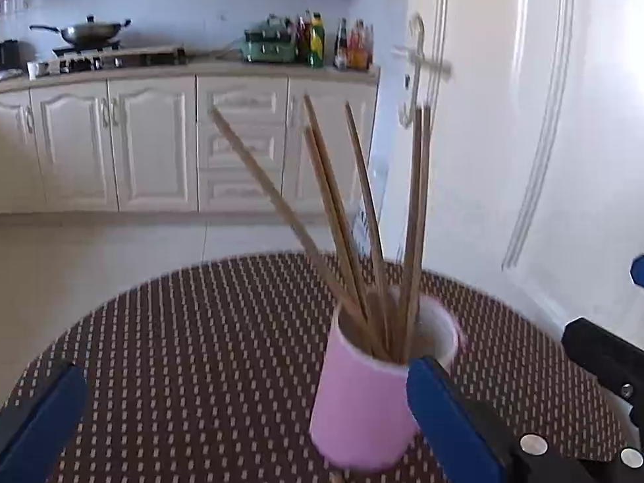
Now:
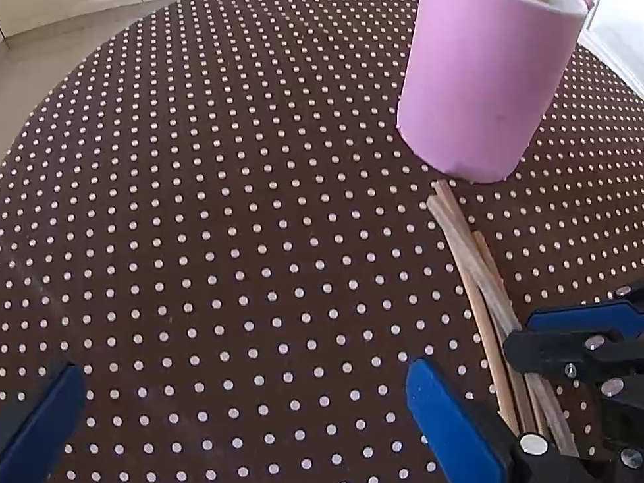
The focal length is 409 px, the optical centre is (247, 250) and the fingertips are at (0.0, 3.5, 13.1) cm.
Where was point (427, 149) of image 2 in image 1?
[328, 448]
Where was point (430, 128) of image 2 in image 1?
[330, 436]
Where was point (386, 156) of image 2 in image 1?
[297, 452]
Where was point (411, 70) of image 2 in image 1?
[318, 395]
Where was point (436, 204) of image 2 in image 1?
out of view
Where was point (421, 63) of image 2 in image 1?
[323, 395]
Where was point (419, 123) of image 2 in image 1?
[322, 432]
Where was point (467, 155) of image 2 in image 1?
[357, 455]
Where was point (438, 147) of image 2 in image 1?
[337, 448]
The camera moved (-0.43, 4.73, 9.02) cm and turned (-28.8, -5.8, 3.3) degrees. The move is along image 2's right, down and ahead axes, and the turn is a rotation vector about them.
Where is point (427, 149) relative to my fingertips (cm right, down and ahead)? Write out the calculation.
Match in image 1: (328, 448)
Lens distortion: too large to triangulate
Depth ≈ 18.9 cm
Right of the camera ≈ 9.1 cm
Down from the camera ≈ -5.1 cm
Offset = (right, down, depth) - fingertips = (9.1, -5.1, 18.9) - (0.0, 3.5, 13.1) = (9.1, -8.6, 5.8) cm
Between the fingers? no
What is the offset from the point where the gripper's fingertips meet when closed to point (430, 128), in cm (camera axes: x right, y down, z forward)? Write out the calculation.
Match in image 1: (330, 436)
Lens distortion: too large to triangulate
Depth ≈ 17.9 cm
Right of the camera ≈ 8.9 cm
Down from the camera ≈ -5.9 cm
Offset = (right, down, depth) - fingertips = (8.9, -5.9, 17.9) - (0.0, 3.5, 13.1) = (8.9, -9.4, 4.8) cm
Between the fingers? no
